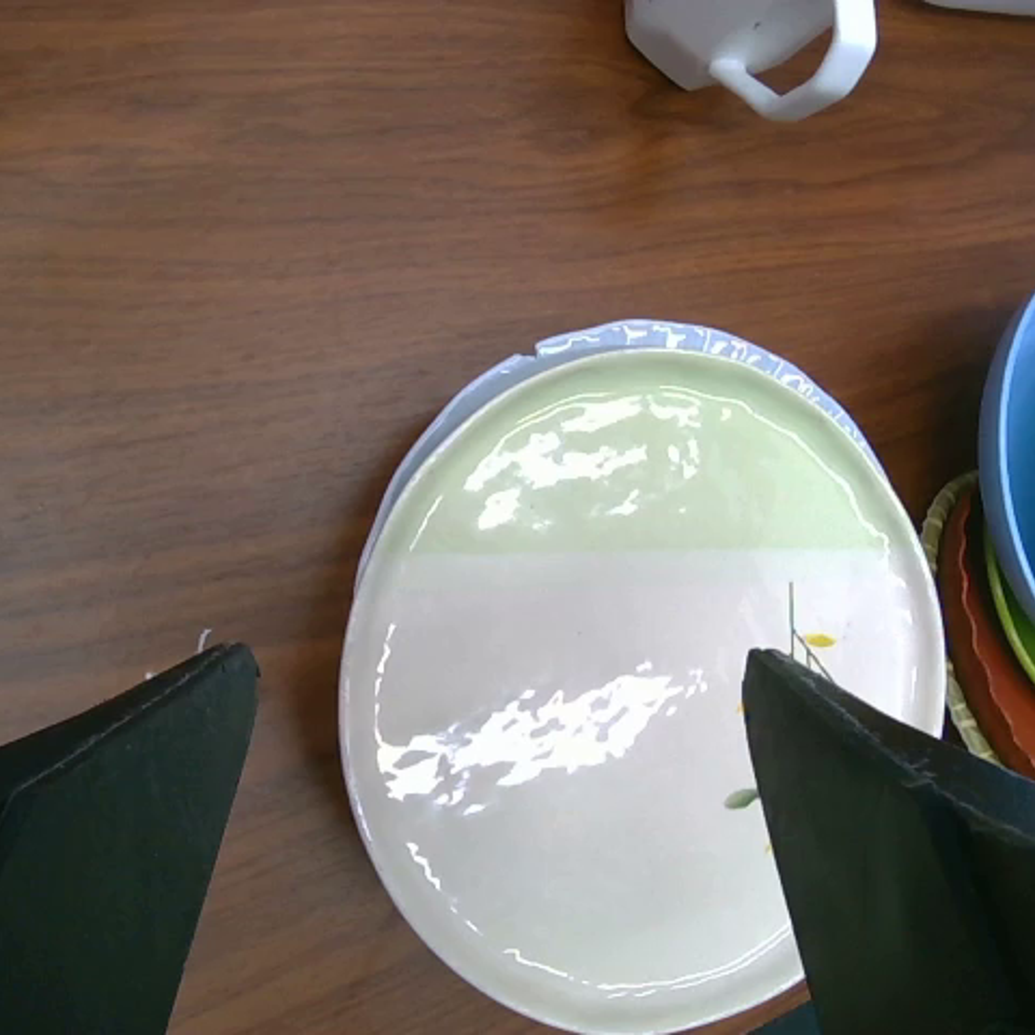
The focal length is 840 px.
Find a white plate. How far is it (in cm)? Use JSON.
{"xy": [647, 516], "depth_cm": 26.4}
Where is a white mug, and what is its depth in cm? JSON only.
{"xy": [699, 42], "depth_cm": 30.5}
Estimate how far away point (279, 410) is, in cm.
27.7
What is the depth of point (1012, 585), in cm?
32.2
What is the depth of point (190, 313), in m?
0.268
